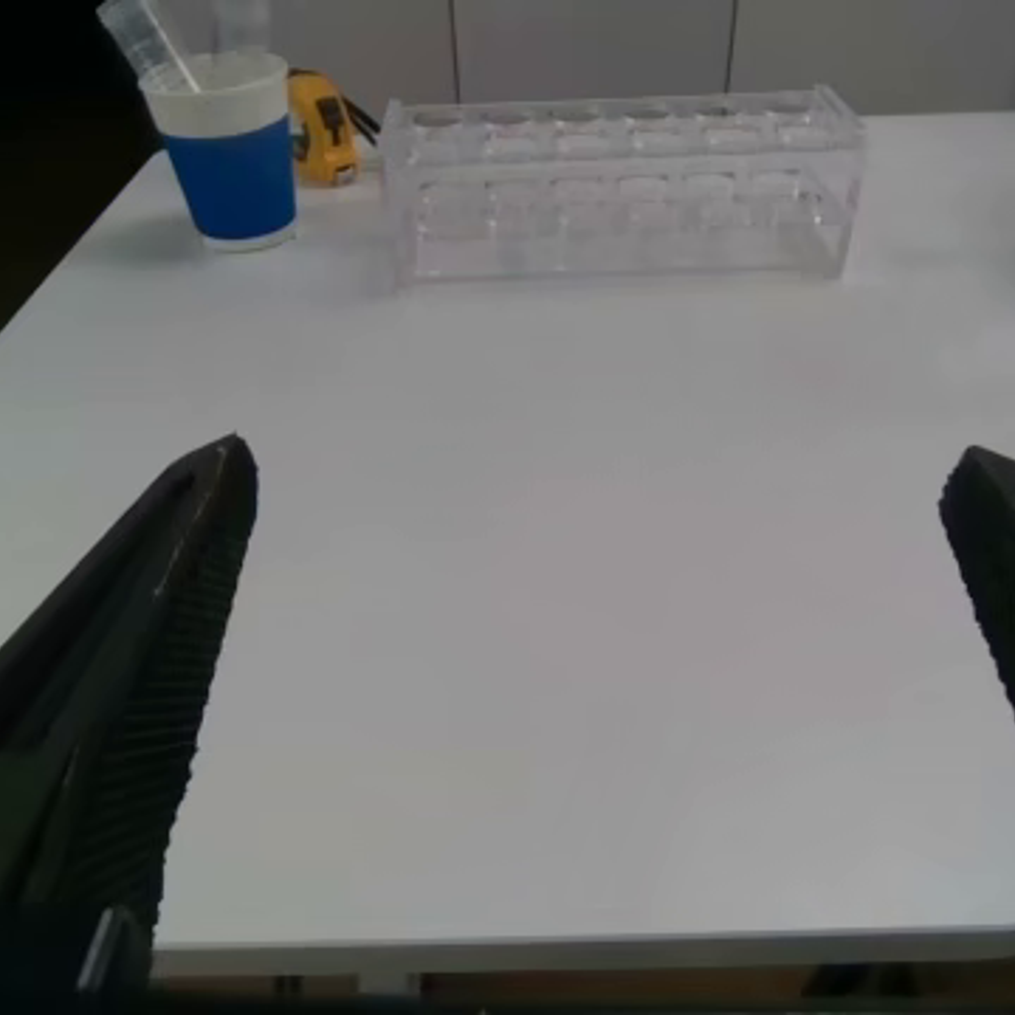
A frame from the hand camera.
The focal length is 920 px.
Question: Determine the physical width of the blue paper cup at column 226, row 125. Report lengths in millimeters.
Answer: 62 millimeters

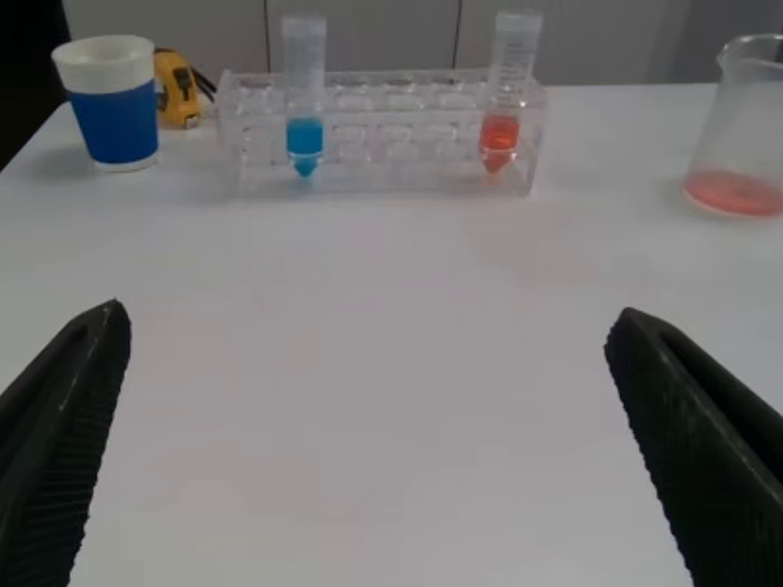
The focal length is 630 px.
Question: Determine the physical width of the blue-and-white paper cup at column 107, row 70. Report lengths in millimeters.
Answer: 63 millimeters

